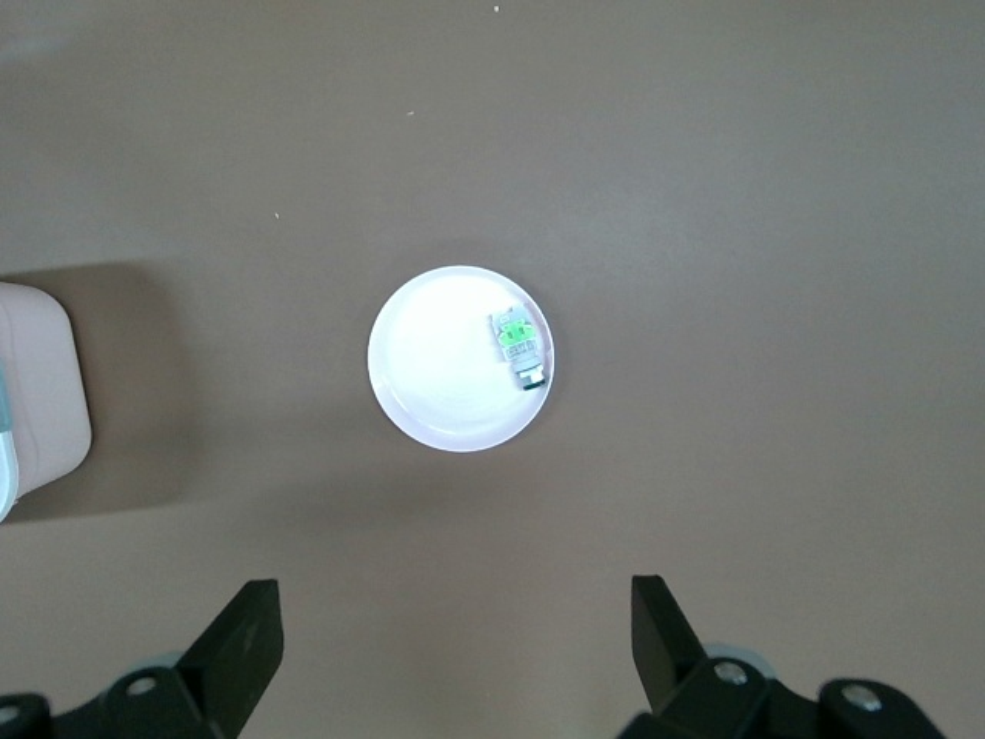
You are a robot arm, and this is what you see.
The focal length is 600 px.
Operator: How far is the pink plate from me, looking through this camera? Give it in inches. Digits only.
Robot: 23.7
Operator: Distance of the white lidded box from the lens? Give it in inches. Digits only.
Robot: 21.0
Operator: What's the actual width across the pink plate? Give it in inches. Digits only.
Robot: 7.2
